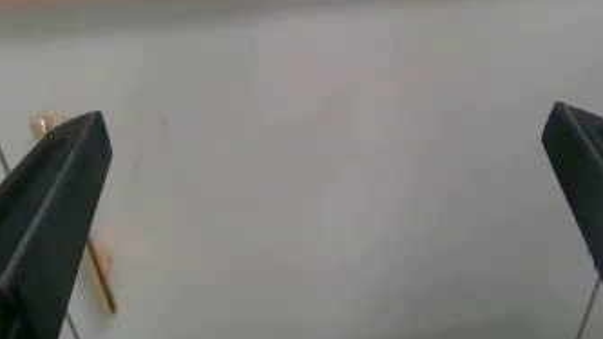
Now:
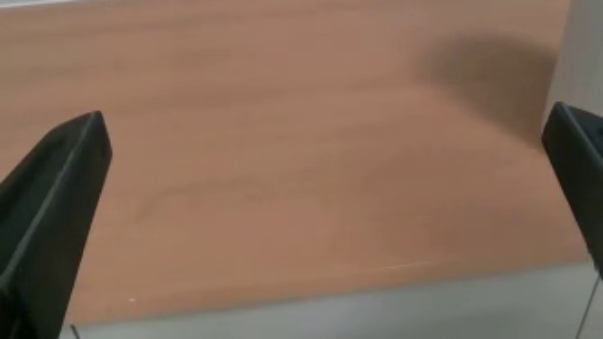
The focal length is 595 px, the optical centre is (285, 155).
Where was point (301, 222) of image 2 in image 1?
out of view
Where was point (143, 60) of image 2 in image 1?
out of view
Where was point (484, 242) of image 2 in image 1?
out of view
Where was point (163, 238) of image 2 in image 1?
out of view
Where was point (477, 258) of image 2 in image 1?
out of view
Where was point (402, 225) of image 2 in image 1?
out of view
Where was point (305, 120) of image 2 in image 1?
out of view
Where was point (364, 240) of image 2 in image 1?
out of view
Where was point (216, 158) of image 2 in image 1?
out of view
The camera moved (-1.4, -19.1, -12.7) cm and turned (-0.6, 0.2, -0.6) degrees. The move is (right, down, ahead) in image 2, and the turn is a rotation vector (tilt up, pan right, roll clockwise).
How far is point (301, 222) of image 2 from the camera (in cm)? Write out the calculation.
Match in image 1: out of view, so can't triangulate
Estimated depth ≈ 44.8 cm
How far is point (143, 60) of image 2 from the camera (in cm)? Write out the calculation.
Match in image 1: out of view, so can't triangulate
Estimated depth ≈ 68.8 cm
